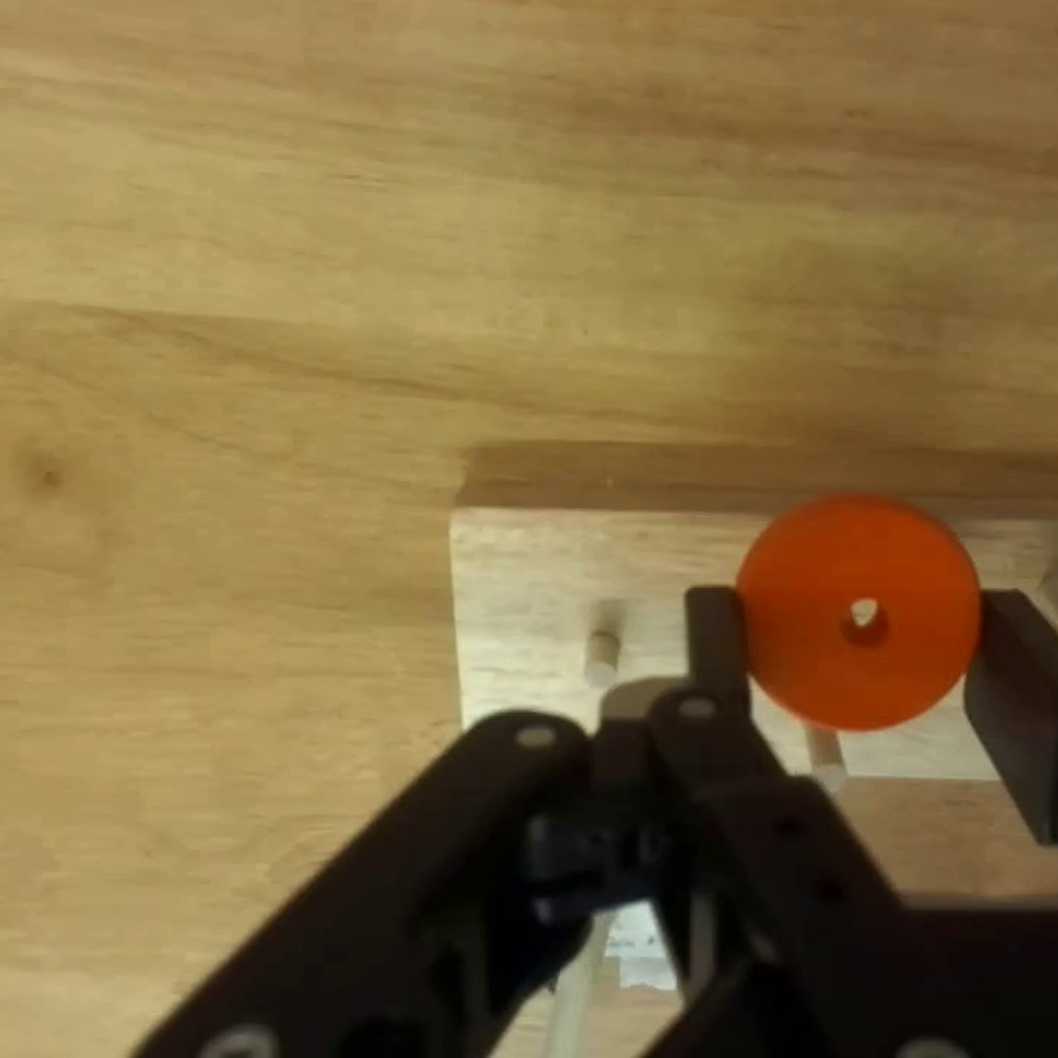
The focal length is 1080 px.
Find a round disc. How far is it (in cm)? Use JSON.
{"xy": [854, 551], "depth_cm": 16.5}
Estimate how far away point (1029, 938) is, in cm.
9.2
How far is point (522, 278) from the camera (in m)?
0.185
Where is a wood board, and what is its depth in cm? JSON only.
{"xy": [537, 565], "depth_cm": 19.5}
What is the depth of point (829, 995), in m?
0.075
